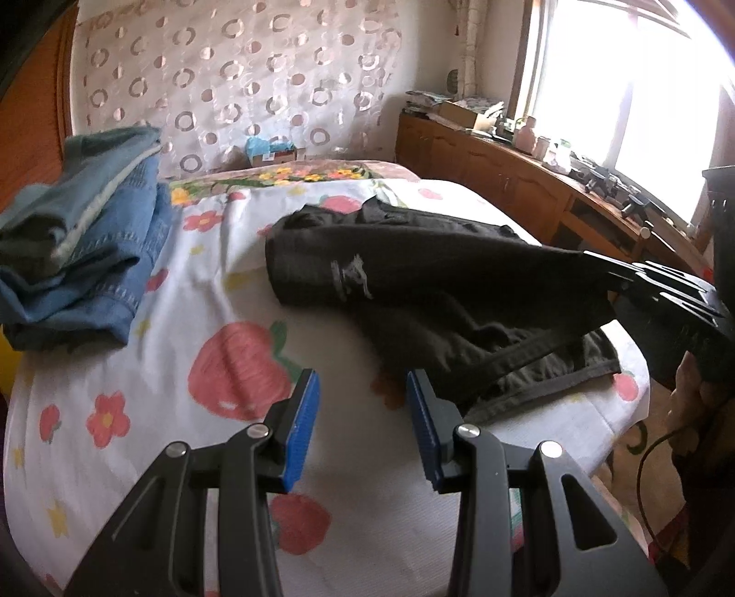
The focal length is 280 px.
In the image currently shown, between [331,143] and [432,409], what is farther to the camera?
[331,143]

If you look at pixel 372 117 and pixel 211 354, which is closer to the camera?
pixel 211 354

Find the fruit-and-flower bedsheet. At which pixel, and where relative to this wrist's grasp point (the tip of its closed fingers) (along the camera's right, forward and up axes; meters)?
(161, 382), offset (-0.140, 0.020, -0.018)

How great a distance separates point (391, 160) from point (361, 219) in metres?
2.07

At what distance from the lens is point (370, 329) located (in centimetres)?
19.5

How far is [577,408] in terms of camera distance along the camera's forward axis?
0.17m

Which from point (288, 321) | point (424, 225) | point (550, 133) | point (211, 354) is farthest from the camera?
point (550, 133)

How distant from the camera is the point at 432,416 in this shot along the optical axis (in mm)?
84

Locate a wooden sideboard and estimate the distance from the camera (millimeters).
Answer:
(505, 184), 1270 millimeters

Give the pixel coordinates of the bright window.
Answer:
[634,82]

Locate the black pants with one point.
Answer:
[436,293]

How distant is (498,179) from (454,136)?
1.443 ft

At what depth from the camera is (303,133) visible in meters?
1.68

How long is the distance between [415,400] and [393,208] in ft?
0.96

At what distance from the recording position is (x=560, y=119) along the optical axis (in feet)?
3.87

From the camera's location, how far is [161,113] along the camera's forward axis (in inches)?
43.79

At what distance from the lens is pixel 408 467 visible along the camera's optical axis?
13.7 centimetres

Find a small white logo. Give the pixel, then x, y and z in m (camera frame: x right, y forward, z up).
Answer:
(351,278), at (-0.010, 0.202, 0.019)

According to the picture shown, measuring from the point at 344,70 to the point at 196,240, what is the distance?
191.3cm

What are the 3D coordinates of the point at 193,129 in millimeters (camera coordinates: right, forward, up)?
(-1117, 1310, 1141)

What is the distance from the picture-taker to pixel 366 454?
142mm

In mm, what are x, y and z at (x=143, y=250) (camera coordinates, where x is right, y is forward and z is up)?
(-199, 192, 50)
